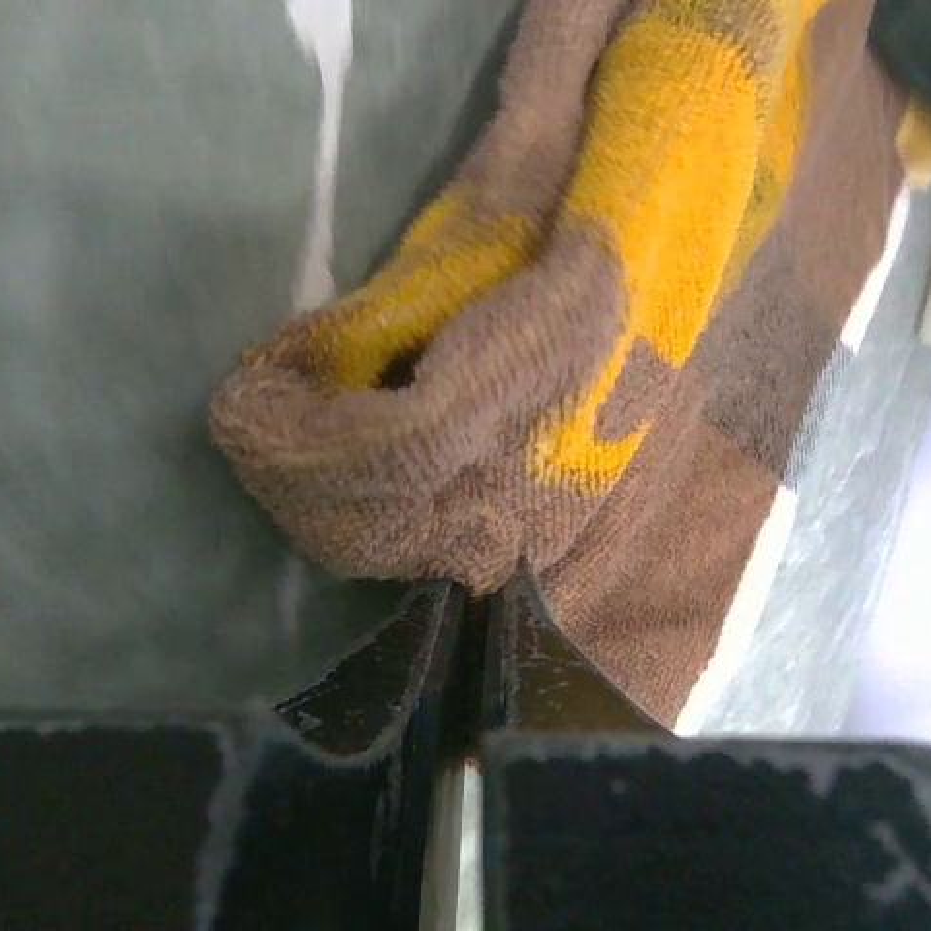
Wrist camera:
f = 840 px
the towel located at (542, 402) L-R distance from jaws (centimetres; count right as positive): 0.9
